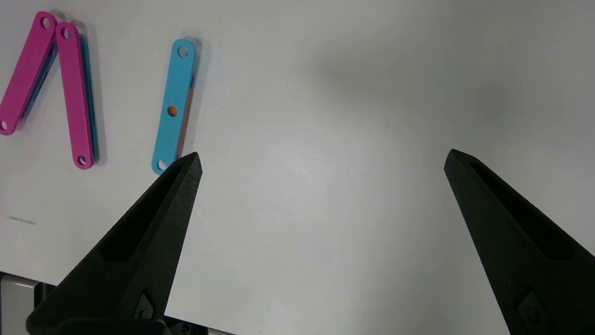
Query: Tell me the distance from the camera to the point at <90, 11>.
Result: In this image, the depth of the point at <90, 11> is roughly 11.2 in.
Query: Which is the far one, the point at <37, 297> or the point at <329, 91>?
Result: Given the point at <37, 297> and the point at <329, 91>, the farther one from the lens is the point at <37, 297>.
Query: Work out how far the point at <226, 69> is from the camera's viewpoint.
Result: The distance from the camera to the point at <226, 69> is 10.9 in.
Query: Checking: how far is the point at <511, 317> from my camera right now?
Result: The point at <511, 317> is at a depth of 3.4 in.
Query: Tell me the distance from the camera to the point at <458, 145>.
Result: The z-distance from the camera to the point at <458, 145> is 10.3 in.
